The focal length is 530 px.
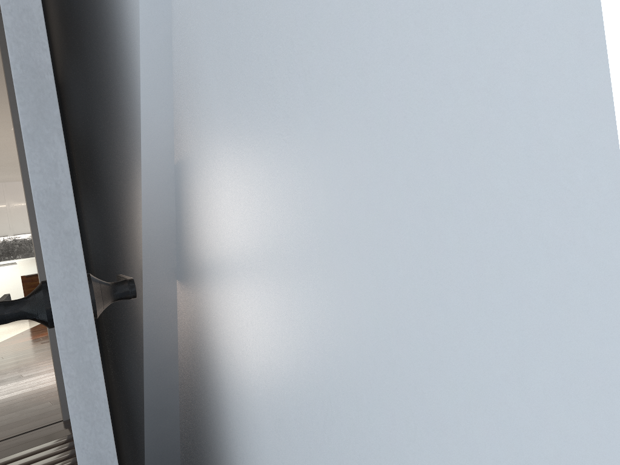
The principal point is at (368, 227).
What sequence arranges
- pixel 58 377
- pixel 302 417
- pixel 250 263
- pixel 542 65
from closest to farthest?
pixel 542 65 < pixel 302 417 < pixel 250 263 < pixel 58 377

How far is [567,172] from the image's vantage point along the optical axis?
194 millimetres

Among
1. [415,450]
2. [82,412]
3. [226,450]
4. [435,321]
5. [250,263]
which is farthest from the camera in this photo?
[226,450]

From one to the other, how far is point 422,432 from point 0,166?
10033mm

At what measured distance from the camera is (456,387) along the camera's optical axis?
0.88 feet

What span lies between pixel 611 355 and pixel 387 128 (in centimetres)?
16

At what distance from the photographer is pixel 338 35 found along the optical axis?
319mm

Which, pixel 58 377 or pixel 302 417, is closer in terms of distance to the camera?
pixel 302 417

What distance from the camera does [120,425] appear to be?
4.33 feet

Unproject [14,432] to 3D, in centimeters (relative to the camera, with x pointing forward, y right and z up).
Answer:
(319, -212, -123)

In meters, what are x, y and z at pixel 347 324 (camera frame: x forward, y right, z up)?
(0.37, -0.01, -0.07)

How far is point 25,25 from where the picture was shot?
23.5 inches

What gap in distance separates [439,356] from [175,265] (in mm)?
688

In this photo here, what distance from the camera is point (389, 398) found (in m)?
0.33

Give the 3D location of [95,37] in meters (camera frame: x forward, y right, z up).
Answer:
(0.88, -0.45, 0.31)

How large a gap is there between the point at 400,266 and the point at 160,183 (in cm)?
58

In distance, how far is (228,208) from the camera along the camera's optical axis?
569 mm

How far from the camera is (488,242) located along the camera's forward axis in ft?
0.77

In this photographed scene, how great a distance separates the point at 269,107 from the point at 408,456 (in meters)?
0.28

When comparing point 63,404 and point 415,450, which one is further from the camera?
point 63,404

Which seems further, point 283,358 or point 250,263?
point 250,263

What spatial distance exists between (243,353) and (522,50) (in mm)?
492

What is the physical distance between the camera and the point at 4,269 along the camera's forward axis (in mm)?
9821
